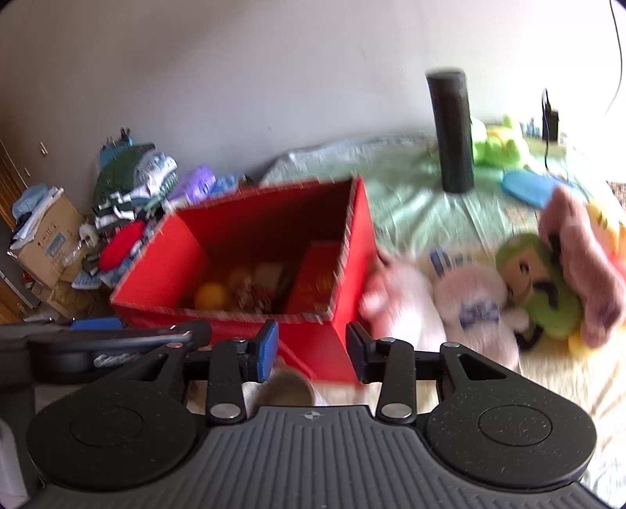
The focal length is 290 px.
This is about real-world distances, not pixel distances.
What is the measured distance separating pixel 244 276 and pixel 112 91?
937 mm

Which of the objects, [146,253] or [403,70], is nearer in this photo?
[146,253]

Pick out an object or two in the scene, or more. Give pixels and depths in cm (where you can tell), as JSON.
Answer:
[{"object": "tall dark flask", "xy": [452, 129], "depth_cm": 37.2}, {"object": "roll", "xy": [288, 388]}]

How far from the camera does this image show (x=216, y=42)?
22.70 inches

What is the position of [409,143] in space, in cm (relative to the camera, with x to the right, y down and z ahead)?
(21.5, -25.2, 60.0)

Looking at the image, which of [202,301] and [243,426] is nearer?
[243,426]

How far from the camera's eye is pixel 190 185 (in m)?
0.69

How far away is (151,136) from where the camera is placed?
84.7cm

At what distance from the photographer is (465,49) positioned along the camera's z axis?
450mm

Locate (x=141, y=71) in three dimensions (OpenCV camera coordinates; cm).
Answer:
(-54.4, -58.0, 66.5)

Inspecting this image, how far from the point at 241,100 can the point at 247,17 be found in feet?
0.78

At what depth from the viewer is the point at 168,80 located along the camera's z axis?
682mm

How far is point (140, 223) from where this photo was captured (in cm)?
71.3

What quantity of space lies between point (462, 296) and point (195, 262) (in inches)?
15.73

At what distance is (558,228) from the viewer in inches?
8.09

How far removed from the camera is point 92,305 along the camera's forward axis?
3.361 feet

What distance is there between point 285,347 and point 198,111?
2.580 feet

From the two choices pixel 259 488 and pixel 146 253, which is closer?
pixel 259 488
